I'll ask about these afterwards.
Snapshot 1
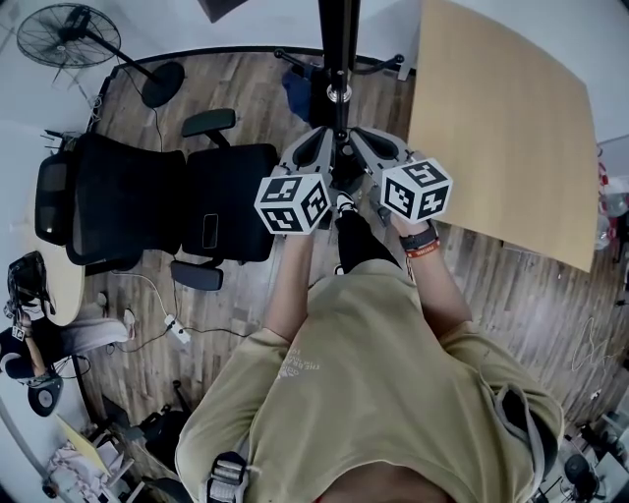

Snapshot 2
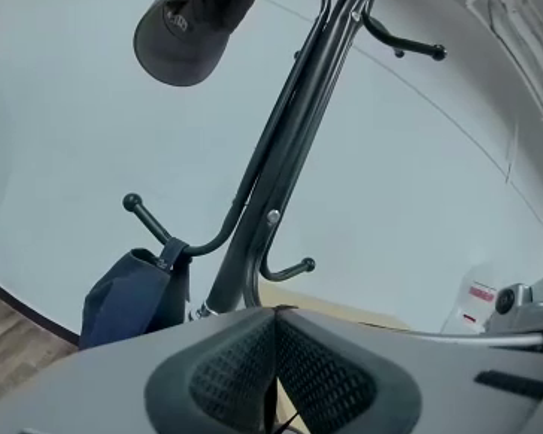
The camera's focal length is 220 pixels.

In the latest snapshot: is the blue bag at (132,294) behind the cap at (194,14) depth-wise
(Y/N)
N

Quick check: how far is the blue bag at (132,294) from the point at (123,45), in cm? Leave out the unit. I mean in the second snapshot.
129.4

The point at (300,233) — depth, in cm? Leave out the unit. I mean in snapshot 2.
115.9

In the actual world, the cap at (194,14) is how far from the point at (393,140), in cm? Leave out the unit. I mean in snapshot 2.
129.8

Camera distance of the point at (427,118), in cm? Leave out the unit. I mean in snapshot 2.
126.5

